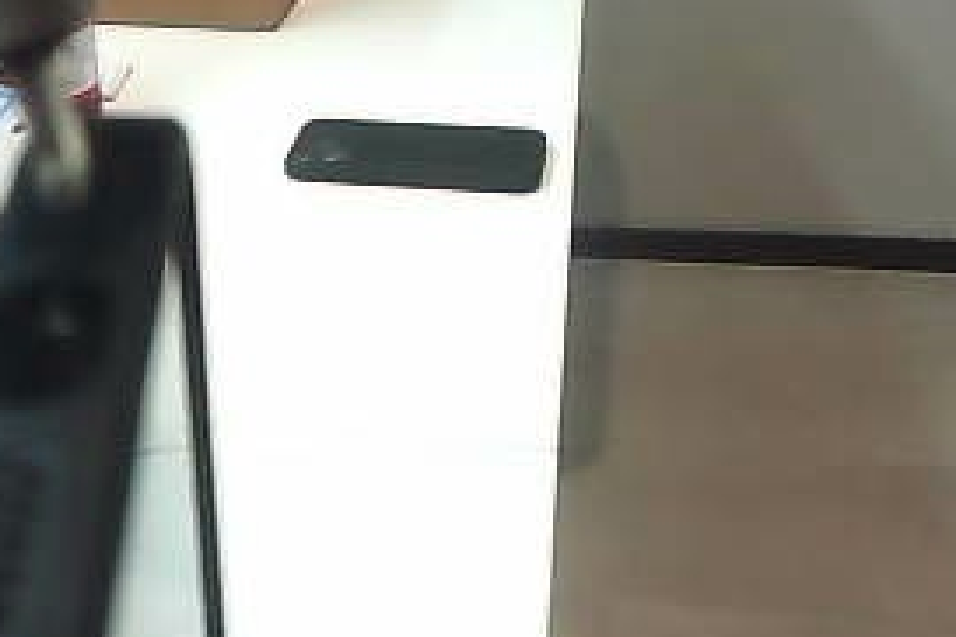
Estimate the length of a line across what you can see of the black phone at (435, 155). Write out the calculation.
True size ≈ 16.2 cm
Endpoints: (293, 149), (544, 161)
Size in the image = √((544 − 293)² + (161 − 149)²) = 251 px
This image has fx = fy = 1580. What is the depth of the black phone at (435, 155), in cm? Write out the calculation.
Depth = focal length × true size / size in the image = 1580 × 16.2 / 251 = 102.0 cm
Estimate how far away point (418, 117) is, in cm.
109.7
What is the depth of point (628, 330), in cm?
220.3
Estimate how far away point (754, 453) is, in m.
1.942
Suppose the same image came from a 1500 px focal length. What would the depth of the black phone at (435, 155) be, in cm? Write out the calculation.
Depth = focal length × true size / size in the image = 1500 × 16.2 / 251 = 96.8 cm
